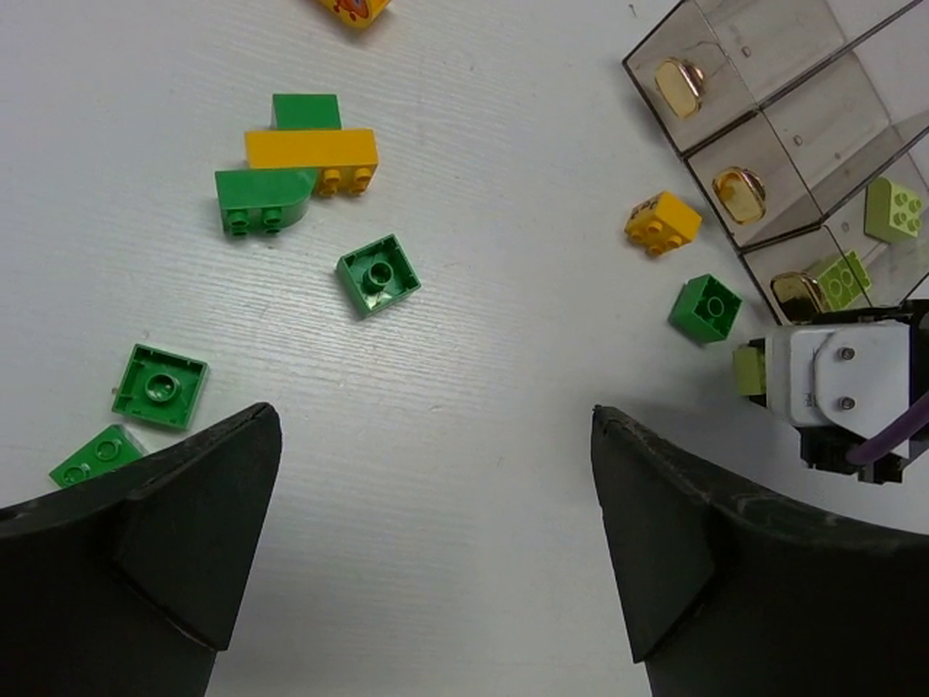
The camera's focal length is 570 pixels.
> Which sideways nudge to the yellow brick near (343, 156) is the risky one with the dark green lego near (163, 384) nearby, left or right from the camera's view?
left
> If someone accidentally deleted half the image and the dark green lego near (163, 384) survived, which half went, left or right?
right
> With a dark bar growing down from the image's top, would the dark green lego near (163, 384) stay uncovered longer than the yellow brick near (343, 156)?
yes
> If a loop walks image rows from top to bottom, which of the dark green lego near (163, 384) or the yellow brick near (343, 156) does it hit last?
the dark green lego
